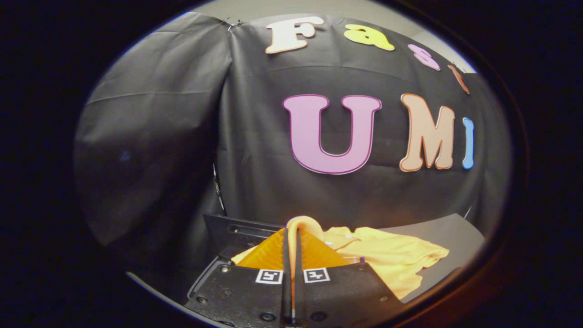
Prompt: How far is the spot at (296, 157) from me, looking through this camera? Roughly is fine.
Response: 50 cm

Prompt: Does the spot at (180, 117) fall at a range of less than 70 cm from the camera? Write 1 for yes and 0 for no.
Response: 1

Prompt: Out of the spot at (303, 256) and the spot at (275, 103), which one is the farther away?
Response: the spot at (275, 103)

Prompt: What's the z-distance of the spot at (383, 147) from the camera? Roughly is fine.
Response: 43 cm

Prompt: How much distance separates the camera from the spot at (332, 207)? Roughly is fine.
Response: 52 cm

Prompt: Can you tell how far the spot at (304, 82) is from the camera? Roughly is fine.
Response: 42 cm

